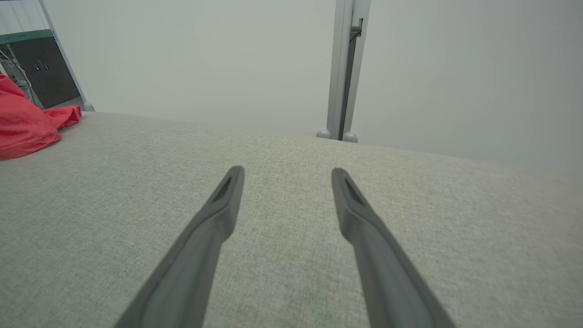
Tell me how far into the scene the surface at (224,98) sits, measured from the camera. 65.3 cm.
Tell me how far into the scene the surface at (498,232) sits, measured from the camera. 16.3 cm.
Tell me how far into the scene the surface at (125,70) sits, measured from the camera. 71.9 cm.
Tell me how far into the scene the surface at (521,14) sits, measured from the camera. 36.0 cm.
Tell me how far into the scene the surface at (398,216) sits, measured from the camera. 17.7 cm.
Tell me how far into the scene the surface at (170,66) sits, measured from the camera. 65.6 cm.
